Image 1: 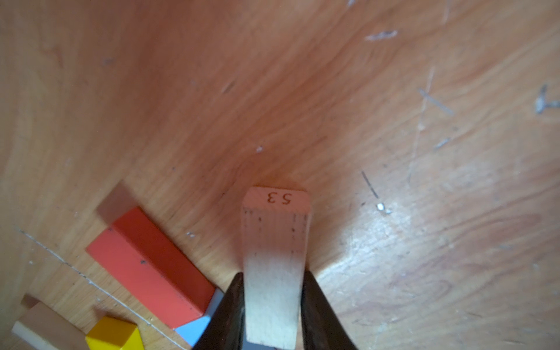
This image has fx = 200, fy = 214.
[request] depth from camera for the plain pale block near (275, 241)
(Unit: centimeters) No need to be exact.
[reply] 7 centimetres
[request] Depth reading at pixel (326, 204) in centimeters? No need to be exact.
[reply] 8 centimetres
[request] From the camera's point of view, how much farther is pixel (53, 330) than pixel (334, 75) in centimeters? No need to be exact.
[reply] 10 centimetres
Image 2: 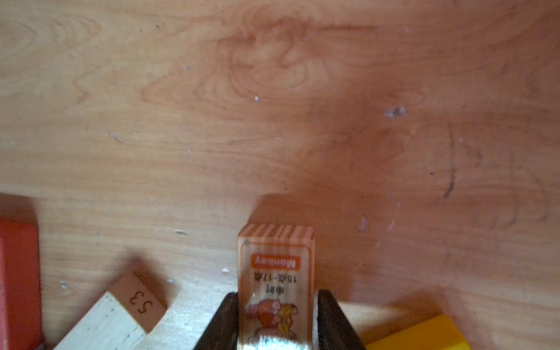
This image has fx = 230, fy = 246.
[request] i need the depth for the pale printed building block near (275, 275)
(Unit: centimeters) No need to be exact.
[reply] 9 centimetres
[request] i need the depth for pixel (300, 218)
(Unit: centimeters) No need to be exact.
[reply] 10 centimetres
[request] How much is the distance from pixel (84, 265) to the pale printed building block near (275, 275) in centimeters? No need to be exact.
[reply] 10 centimetres
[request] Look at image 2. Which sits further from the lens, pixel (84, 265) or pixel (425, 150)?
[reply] pixel (84, 265)
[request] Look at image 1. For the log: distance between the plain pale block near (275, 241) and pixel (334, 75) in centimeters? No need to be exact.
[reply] 6 centimetres
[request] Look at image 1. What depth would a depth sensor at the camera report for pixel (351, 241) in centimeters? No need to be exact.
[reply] 8 centimetres
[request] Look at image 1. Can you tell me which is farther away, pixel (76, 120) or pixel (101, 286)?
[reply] pixel (101, 286)
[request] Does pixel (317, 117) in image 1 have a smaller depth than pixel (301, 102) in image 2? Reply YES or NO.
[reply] YES
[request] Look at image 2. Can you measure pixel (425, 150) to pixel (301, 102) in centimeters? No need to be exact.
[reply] 5 centimetres
